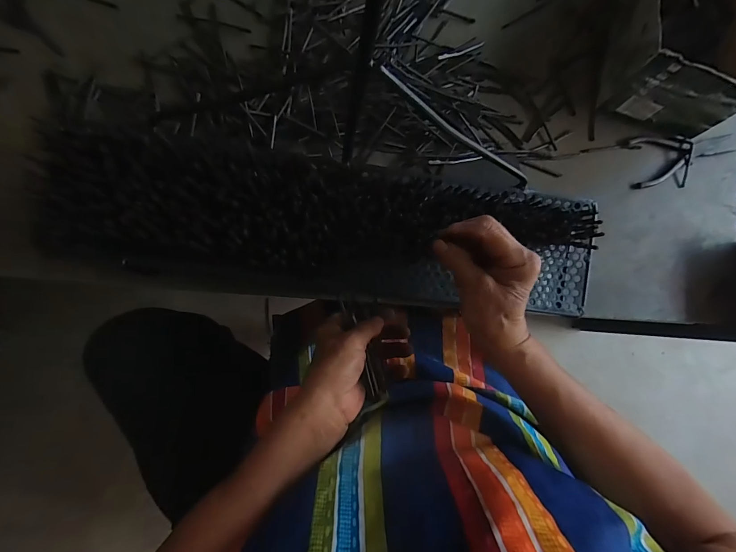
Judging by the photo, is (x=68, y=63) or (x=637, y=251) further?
(x=637, y=251)

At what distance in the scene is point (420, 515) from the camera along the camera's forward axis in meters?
0.225

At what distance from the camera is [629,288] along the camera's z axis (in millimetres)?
513

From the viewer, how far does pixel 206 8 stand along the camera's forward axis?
473mm

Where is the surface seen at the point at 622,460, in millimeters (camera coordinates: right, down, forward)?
(202, 146, 272)

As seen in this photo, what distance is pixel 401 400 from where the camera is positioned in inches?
14.99

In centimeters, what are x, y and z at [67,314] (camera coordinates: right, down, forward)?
(-87.5, 11.2, 99.8)

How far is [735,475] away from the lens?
1.119m

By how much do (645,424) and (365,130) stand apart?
4.213 feet

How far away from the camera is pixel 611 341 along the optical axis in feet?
3.486

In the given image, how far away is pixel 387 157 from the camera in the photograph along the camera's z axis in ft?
1.595

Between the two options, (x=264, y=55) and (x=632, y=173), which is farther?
(x=632, y=173)

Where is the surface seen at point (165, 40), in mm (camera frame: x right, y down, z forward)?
(-273, -318, 463)

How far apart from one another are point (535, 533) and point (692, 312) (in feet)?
1.771

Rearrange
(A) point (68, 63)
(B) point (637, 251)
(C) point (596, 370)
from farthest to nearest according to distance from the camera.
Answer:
1. (C) point (596, 370)
2. (B) point (637, 251)
3. (A) point (68, 63)

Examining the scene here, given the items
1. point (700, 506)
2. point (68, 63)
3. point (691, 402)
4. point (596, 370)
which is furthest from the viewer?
point (691, 402)

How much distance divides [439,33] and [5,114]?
0.596m

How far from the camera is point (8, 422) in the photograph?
35.72 inches

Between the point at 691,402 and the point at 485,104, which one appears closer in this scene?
the point at 485,104

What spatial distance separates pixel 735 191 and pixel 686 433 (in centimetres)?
97.1

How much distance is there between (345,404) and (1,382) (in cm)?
111.6

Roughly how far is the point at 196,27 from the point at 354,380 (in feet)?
1.695

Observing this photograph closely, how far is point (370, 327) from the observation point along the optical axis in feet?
1.173
